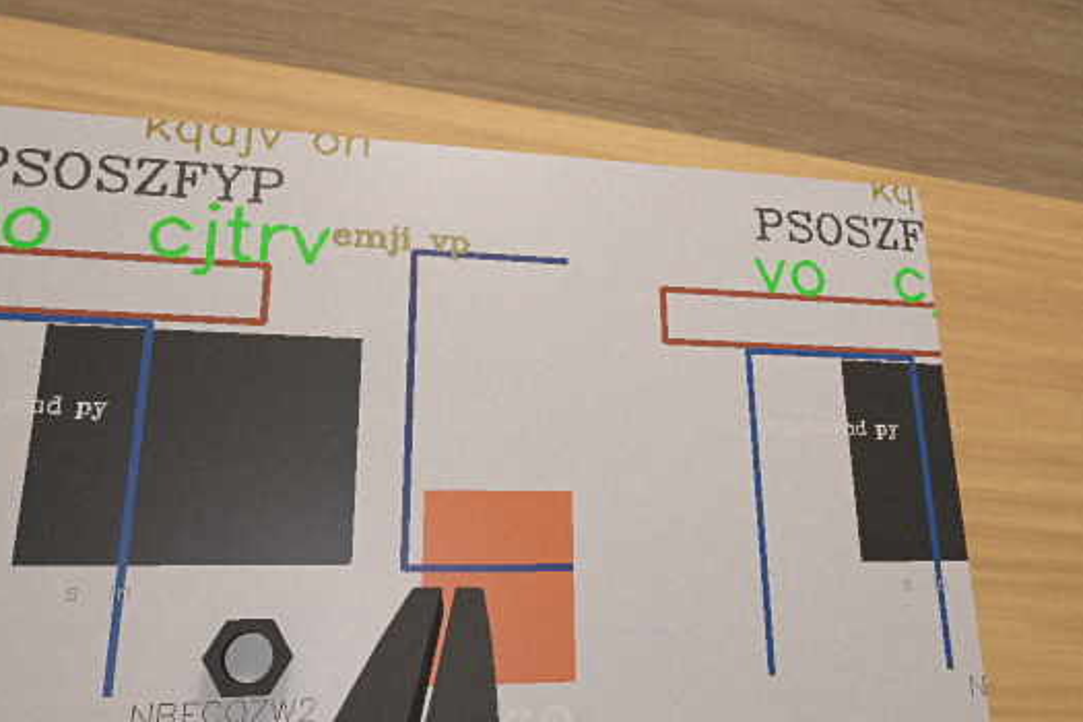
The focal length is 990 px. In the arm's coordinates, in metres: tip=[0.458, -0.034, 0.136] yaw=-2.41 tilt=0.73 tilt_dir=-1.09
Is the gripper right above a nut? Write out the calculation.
Nut: at (227, 638)
Where the gripper would land, going straight down: (417, 623)
Gap right in the picture ≈ -0.040 m
Gap up in the picture ≈ -0.004 m
Picture right, in the arm's axes = (cos(yaw), sin(yaw)) = (cos(-2.41), sin(-2.41)) = (-0.744, -0.668)
Picture up, in the arm's axes = (-sin(yaw), cos(yaw)) = (0.668, -0.744)
Move = gap right × picture right + gap up × picture up = -0.040 × (-0.744, -0.668) + (-0.004) × (0.668, -0.744) = (0.027, 0.030) m
Target = tip + move = (0.458, -0.034) + (0.027, 0.030) = (0.485, -0.004) m
Length of the move = √(0.027² + 0.030²) = 0.040 m
Lined up (within 0.02 m)? 0.040 ≥ 0.02, so no
